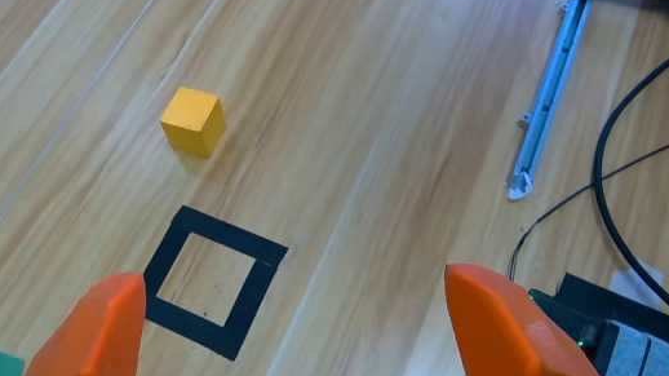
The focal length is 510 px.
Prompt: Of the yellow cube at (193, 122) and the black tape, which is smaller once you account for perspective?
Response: yellow cube

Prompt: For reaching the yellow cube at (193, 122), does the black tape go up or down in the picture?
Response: up

